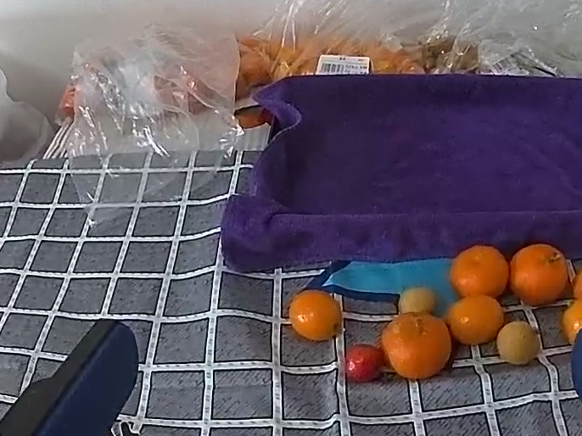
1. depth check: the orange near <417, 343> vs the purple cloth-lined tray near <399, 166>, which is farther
The purple cloth-lined tray.
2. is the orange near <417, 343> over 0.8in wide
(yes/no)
Yes.
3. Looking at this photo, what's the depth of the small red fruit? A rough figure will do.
11in.
